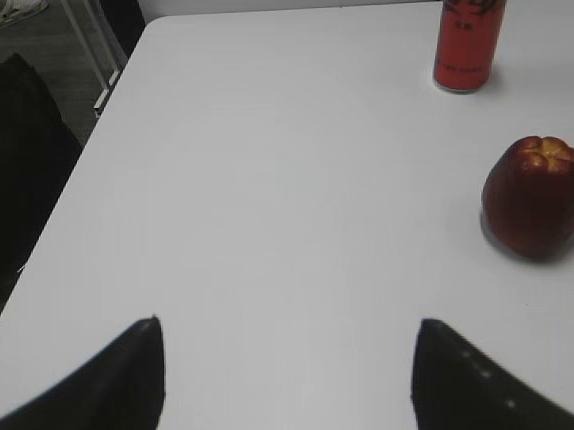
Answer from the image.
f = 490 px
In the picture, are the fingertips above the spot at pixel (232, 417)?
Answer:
Yes
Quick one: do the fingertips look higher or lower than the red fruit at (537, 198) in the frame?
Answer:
Lower
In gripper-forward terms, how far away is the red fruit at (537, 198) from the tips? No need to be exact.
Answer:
0.21 m
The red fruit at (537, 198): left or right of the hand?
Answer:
Right
